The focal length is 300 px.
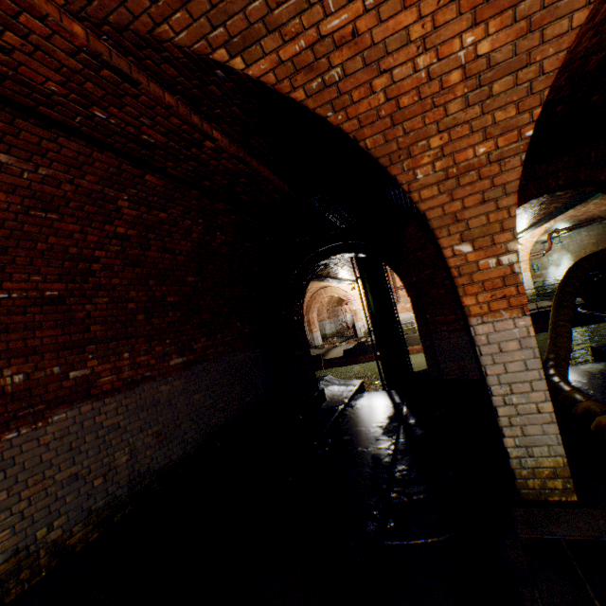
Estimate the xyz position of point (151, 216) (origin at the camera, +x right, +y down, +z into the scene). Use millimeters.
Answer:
(-2091, -1200, 4195)

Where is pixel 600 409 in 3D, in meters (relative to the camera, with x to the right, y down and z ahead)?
(3.74, 1.34, 3.81)

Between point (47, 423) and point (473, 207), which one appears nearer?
point (473, 207)

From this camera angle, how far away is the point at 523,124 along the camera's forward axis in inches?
90.4

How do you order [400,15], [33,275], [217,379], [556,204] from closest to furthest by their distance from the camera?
[400,15], [33,275], [217,379], [556,204]

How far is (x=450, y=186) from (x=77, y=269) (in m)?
4.27

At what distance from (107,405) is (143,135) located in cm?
344

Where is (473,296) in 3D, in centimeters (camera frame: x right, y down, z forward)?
(153, -5, 271)

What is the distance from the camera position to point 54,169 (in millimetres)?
2959

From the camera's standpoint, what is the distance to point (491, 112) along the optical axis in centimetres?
229

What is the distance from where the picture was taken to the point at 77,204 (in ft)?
11.1

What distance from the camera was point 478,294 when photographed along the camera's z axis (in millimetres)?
2691

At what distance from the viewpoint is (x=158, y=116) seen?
2.70m

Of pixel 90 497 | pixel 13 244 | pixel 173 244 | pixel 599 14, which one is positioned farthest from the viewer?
pixel 173 244

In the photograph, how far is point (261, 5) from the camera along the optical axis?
6.35 ft

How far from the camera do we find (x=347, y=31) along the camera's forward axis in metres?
2.06

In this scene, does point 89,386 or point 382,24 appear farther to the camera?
point 89,386

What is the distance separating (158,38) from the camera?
2.05 m

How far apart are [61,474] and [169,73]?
4318 millimetres

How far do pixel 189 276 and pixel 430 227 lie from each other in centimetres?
430

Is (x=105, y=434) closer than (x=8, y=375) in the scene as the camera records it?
No

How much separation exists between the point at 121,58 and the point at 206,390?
5113 millimetres

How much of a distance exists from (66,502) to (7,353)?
1825 mm
